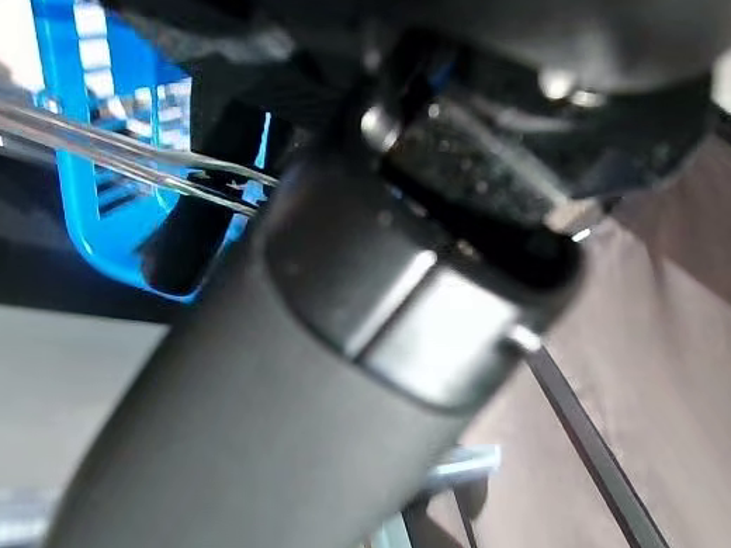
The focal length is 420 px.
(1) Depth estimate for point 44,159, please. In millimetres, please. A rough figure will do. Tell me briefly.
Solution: The distance between the lens and point 44,159 is 512 mm.
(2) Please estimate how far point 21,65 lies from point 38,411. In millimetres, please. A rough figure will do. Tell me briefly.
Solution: Point 38,411 lies at a distance from point 21,65 of about 420 mm.
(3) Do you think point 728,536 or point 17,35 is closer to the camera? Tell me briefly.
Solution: From the camera's viewpoint, the closer of point 728,536 and point 17,35 is point 17,35.
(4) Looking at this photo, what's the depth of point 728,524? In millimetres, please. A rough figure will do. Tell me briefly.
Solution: Seen from the camera, point 728,524 lies at a depth of 628 mm.
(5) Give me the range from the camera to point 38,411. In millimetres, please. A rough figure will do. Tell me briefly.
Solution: Point 38,411 sits 451 mm from the camera.
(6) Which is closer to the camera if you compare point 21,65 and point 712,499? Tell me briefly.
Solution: Between point 21,65 and point 712,499, the lens is nearest to point 21,65.
